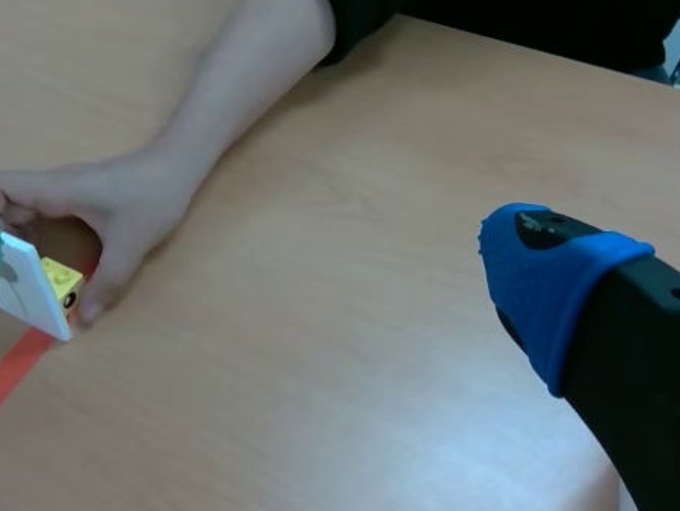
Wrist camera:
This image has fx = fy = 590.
the spot at pixel (197, 195) minus the spot at pixel (428, 472) depth: 0.107 m.
greater camera distance (the spot at pixel (644, 183), the spot at pixel (576, 74)): The spot at pixel (576, 74).
distance the spot at pixel (535, 121) to the spot at pixel (428, 472): 0.334 m.
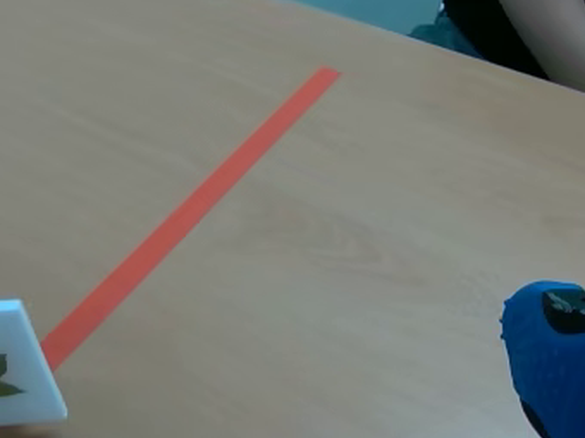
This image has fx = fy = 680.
greater camera distance (the card at (9, 370), the spot at pixel (348, 60)): The spot at pixel (348, 60).
distance the card at (9, 370) to the spot at pixel (145, 265): 0.130 m.
